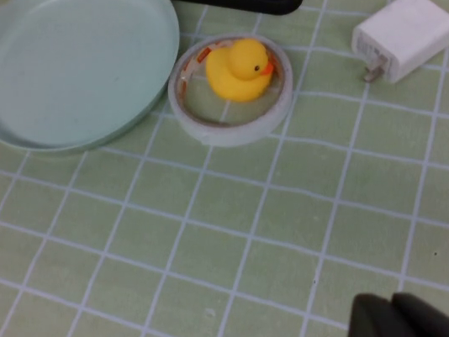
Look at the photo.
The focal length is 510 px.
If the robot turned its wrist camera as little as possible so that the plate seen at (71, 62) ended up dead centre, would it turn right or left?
left
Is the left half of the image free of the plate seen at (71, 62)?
no
